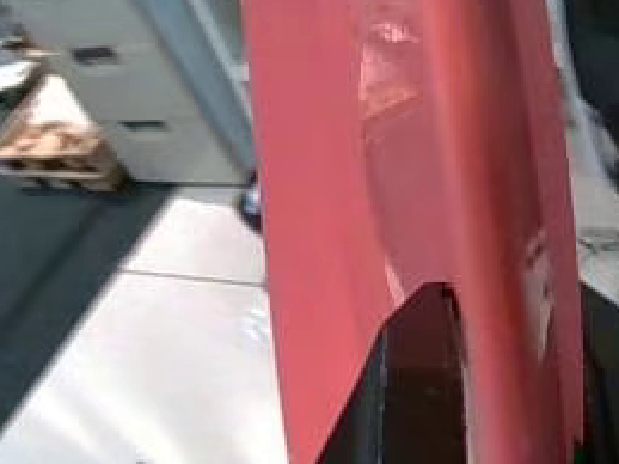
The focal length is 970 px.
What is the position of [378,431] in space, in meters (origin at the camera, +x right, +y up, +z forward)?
(0.005, -0.015, 0.073)

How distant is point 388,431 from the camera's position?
0.238 ft

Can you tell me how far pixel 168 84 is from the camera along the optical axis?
1.435 m

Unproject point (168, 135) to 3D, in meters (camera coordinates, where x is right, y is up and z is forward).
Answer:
(-0.219, 0.153, 1.533)

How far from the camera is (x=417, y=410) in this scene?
75 millimetres

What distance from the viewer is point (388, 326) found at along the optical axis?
83 millimetres

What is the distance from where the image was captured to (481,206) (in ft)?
0.246

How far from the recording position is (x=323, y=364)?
0.631 ft

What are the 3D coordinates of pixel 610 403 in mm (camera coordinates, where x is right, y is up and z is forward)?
(24, -13, 75)

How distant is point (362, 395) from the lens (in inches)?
3.05

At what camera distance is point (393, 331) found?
82 mm

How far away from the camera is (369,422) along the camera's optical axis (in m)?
0.075
